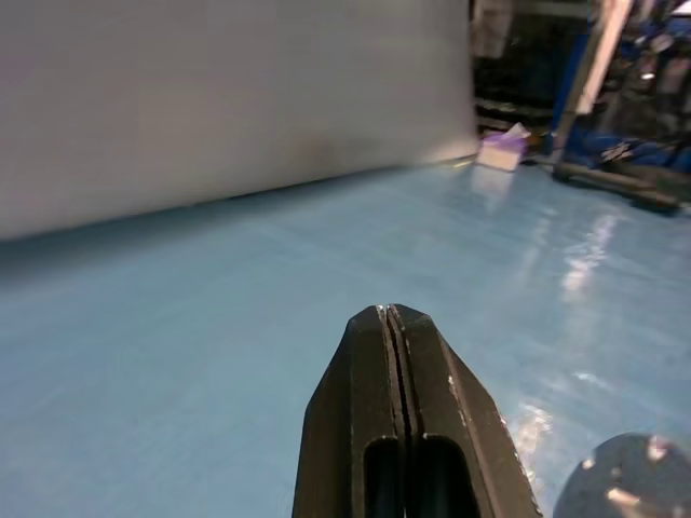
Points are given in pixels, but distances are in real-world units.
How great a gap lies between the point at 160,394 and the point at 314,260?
0.671 feet

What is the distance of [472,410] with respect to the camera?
6.8cm

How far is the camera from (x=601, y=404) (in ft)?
1.00

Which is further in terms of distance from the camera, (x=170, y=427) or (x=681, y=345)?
(x=681, y=345)

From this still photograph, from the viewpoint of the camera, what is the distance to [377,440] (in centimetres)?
6.1

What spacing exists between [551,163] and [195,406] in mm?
933

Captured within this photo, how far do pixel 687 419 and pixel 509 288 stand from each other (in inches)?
7.00

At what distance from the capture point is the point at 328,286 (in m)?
0.39

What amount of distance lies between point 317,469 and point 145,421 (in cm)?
21.2

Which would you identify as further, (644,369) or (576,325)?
(576,325)

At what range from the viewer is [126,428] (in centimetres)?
22.9

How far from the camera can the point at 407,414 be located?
6.6cm

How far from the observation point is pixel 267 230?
46.4cm

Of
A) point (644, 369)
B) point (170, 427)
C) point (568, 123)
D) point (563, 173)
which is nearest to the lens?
point (170, 427)

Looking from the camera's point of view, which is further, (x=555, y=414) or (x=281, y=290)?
(x=281, y=290)

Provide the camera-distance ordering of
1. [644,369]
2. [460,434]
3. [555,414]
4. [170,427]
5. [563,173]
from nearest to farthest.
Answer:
[460,434], [170,427], [555,414], [644,369], [563,173]

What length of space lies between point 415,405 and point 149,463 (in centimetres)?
19.9

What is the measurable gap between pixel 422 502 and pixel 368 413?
0.053 ft

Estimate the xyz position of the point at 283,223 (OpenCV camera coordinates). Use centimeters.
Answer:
(-7.0, -4.6, 48.4)

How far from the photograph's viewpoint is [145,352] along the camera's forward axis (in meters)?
0.28

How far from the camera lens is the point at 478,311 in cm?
39.2

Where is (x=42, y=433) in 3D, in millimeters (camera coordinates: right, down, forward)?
(-156, 87, 218)

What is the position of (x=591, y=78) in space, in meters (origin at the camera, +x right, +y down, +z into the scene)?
(0.568, -0.431, 0.964)
